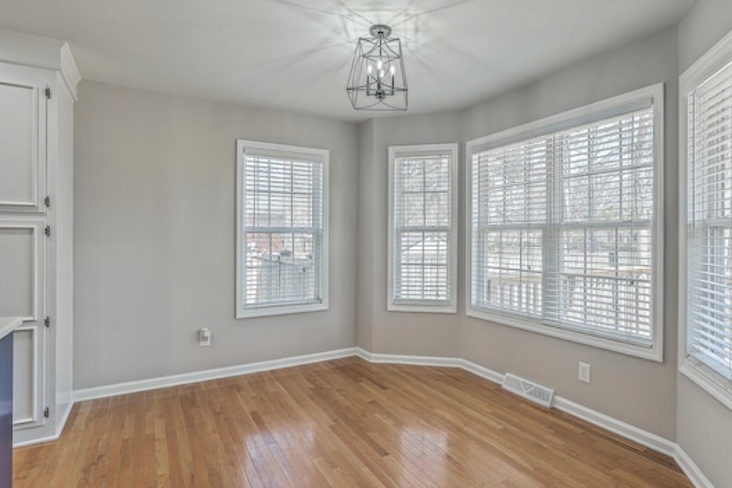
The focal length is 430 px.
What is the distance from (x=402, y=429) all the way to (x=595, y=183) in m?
2.22

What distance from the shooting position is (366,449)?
2.71m

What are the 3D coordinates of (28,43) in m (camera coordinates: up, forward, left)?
(1.27, 2.84, 2.13)

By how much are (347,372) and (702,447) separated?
2876 mm

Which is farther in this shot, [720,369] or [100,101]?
[100,101]

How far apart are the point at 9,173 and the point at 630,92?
401cm

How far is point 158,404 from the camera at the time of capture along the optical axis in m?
3.53

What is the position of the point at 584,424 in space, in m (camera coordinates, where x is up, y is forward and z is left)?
(-1.29, 2.97, -1.56)

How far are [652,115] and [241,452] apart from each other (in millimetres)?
3341

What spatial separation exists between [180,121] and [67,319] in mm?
1886

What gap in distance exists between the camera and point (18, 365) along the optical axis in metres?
2.84

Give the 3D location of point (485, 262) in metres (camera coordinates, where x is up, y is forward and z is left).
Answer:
(-0.18, 4.03, -1.15)

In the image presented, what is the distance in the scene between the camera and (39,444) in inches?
114

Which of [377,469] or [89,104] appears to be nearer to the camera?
[377,469]

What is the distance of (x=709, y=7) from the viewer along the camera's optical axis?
7.04ft

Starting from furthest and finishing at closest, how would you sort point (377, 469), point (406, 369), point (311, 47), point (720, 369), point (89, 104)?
point (406, 369) > point (89, 104) > point (311, 47) > point (377, 469) > point (720, 369)

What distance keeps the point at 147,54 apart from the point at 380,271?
2782mm

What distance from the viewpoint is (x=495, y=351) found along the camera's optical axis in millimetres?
3898

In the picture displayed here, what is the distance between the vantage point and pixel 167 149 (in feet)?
12.9

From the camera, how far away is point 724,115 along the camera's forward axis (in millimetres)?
2027

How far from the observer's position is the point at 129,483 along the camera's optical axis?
240 centimetres

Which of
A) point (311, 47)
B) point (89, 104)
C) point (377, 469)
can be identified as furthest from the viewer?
point (89, 104)

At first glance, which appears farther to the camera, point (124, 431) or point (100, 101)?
point (100, 101)
